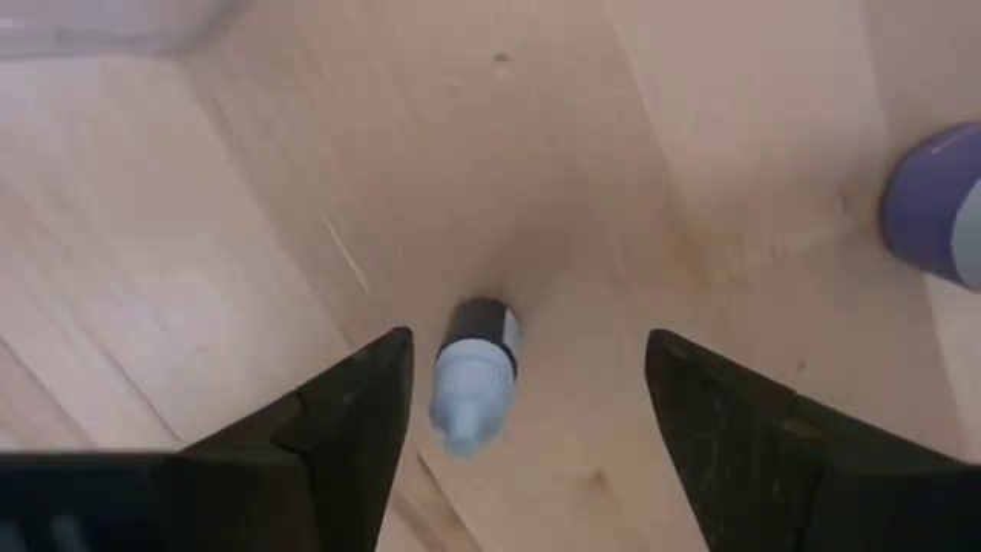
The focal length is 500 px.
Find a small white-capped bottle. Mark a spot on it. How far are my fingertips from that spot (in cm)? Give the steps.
Where the fingertips would meet: at (537, 358), depth ≈ 10.9 cm
Small white-capped bottle: at (479, 351), depth ≈ 10.0 cm
Ahead = object depth − fingertip depth = 10.0 − 10.9 = -0.9 cm
Right of the fingertips ≈ -1.3 cm
Down from the fingertips ≈ -0.3 cm
Straight-line distance = √(ahead² + right² + down²) = √((-0.9)² + (-1.3)² + (-0.3)²) = 1.6 cm
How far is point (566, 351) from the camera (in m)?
0.121
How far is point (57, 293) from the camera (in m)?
0.129
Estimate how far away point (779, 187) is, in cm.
10.4
